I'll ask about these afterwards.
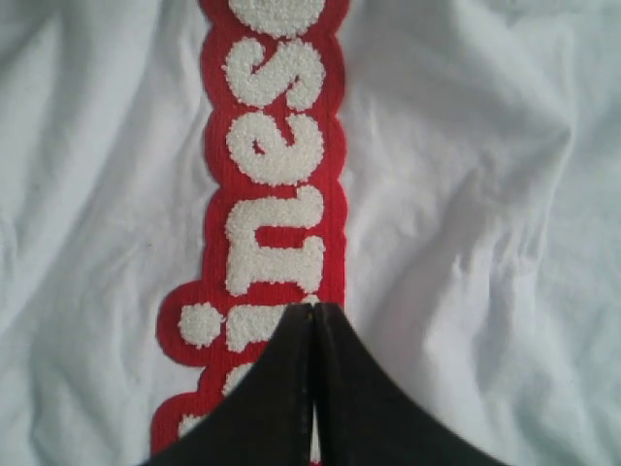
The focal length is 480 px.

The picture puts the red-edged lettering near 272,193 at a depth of 8.4 inches.
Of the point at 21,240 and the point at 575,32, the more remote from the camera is the point at 575,32.
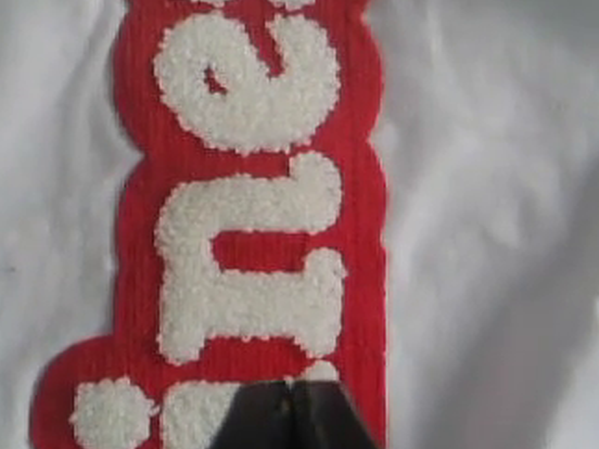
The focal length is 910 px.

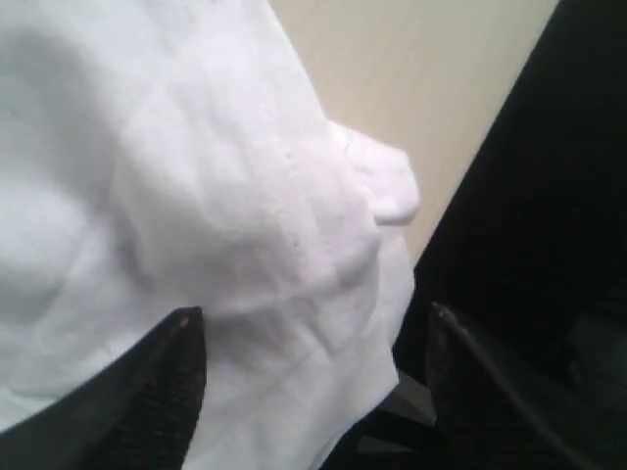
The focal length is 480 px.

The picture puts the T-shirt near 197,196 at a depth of 5.0 inches.
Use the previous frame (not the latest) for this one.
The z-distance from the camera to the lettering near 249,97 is 8.4 inches.
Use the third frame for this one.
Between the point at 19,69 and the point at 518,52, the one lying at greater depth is the point at 518,52.
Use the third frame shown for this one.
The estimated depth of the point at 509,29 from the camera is 5.8 inches.
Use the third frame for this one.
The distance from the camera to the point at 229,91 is 5.0 inches.
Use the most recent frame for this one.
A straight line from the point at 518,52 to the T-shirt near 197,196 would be 4.2 inches long.
